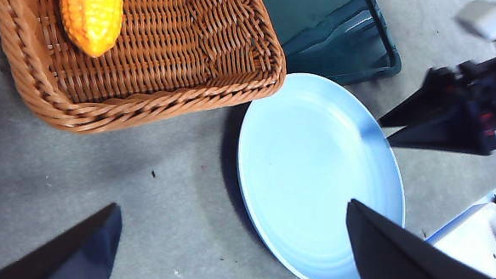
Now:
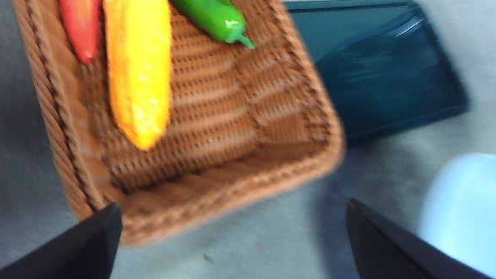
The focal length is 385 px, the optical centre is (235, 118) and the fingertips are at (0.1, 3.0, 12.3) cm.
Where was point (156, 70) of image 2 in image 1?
out of view
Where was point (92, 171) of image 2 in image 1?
[41, 59]
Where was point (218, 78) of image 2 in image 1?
[172, 11]
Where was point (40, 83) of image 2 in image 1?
out of view
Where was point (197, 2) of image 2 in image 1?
out of view
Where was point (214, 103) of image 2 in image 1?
[168, 33]
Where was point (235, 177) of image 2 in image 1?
[187, 90]
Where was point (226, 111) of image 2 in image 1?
[179, 43]
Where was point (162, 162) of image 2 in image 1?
[113, 80]
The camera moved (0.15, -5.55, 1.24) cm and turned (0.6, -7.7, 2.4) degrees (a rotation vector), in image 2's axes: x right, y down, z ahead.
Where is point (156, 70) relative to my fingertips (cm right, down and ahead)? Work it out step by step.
In image 1: out of view, so can't triangulate
Estimated depth ≈ 26.3 cm
Right of the camera = (x - centre x) * depth / focal length = (156 - 235) * 26.3 / 385 = -5.4 cm
Down from the camera = (y - centre y) * depth / focal length = (70 - 118) * 26.3 / 385 = -3.3 cm
From the fingertips = (right, down, depth) - fingertips = (-5.4, -3.3, 26.3) - (0.1, 3.0, 12.3) = (-5.5, -6.3, 14.0) cm
Between the fingers? no
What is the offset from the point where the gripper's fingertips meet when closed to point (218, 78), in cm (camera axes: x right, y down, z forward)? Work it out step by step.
In image 1: (172, 11)
Lens distortion: small
Corrected for the turn = (172, 11) rotated by (-0.6, 7.7, -2.4) degrees = (220, 18)
Shift in y = 18 - 78 = -60 px
Pixels from centre = 18 - 118 = -100 px
Depth = (focal length * move down - pixels from centre * move ahead) / shift = (385 * (-5.55) - (-100) * 1.24) / (-60) = (-2136.75 - (-124)) / (-60) = -2012.75 / (-60) = 33.5 cm
Right of the camera = (x - centre x) * depth / focal length = (218 - 235) * 33.5 / 385 = -1.5 cm
Down from the camera = (y - centre y) * depth / focal length = (78 - 118) * 33.5 / 385 = -3.5 cm
From the fingertips = (right, down, depth) - fingertips = (-1.5, -3.5, 33.5) - (0.1, 3.0, 12.3) = (-1.6, -6.5, 21.2) cm
Between the fingers? no
